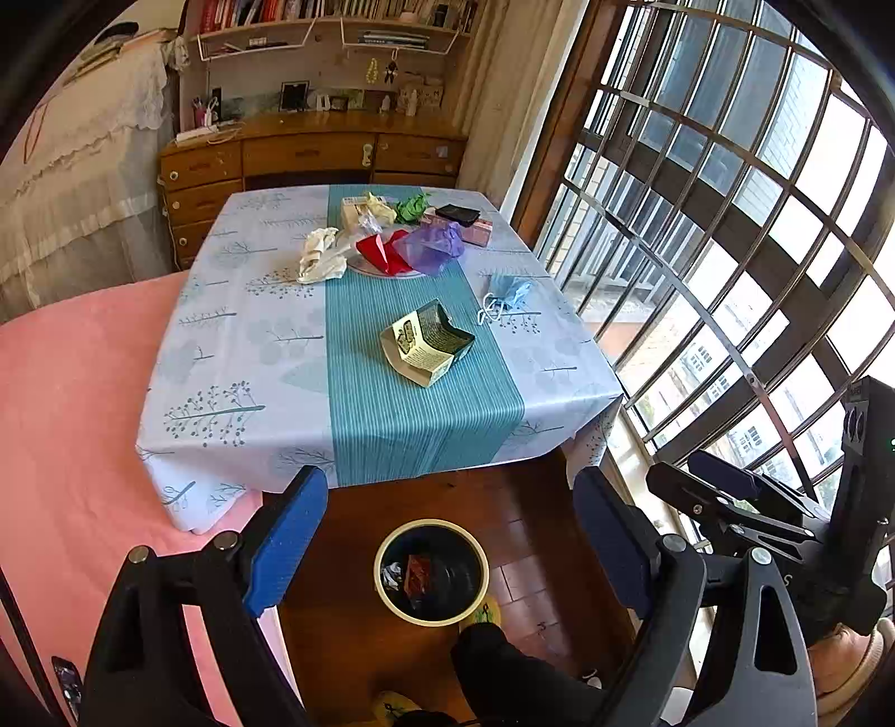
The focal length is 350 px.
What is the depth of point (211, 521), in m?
0.357
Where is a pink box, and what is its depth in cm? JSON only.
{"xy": [475, 232], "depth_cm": 61.9}
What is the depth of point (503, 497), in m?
1.026
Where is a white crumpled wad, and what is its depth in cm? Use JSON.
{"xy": [321, 258], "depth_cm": 46.6}
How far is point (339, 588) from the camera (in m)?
0.748
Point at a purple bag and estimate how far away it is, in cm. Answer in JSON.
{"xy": [433, 246], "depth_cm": 50.2}
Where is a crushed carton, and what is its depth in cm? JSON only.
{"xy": [427, 350], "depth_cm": 41.6}
